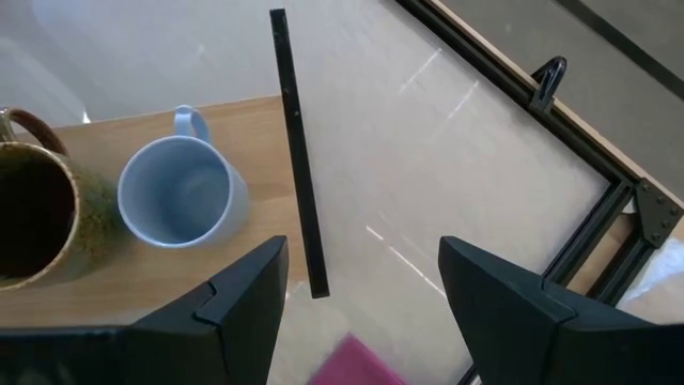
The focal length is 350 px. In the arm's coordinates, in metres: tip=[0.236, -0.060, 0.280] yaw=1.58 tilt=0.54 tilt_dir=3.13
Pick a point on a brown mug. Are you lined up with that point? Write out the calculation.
Brown mug: pixel (60, 219)
Where the gripper would land: (346, 254)
Offset right in the image ~ -0.288 m
Offset up in the image ~ 0.034 m
Image right, in the arm's axes = (cos(yaw), sin(yaw)) = (cos(1.58), sin(1.58)) = (-0.009, 1.000)
Image up, in the arm's axes = (-sin(yaw), cos(yaw)) = (-1.000, -0.009)
Move = offset right * image right + offset up * image up = -0.288 * (-0.009, 1.000) + 0.034 * (-1.000, -0.009) = (-0.031, -0.288) m
New position = tip + move = (0.236, -0.060) + (-0.031, -0.288) = (0.205, -0.348) m
Distance to move = sqrt((-0.031)**2 + (-0.288)**2) = 0.290 m
Lined up (within 0.02 m)? 0.290 >= 0.02, so no
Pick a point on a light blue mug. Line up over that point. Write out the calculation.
Light blue mug: pixel (184, 197)
Where the gripper would land: (346, 254)
Offset right in the image ~ -0.166 m
Offset up in the image ~ 0.057 m
Image right, in the arm's axes = (cos(yaw), sin(yaw)) = (cos(1.58), sin(1.58)) = (-0.009, 1.000)
Image up, in the arm's axes = (-sin(yaw), cos(yaw)) = (-1.000, -0.009)
Move = offset right * image right + offset up * image up = -0.166 * (-0.009, 1.000) + 0.057 * (-1.000, -0.009) = (-0.056, -0.167) m
New position = tip + move = (0.236, -0.060) + (-0.056, -0.167) = (0.180, -0.227) m
Distance to move = sqrt((-0.056)**2 + (-0.167)**2) = 0.176 m
Lined up already (within 0.02 m)? 0.176 >= 0.02, so no
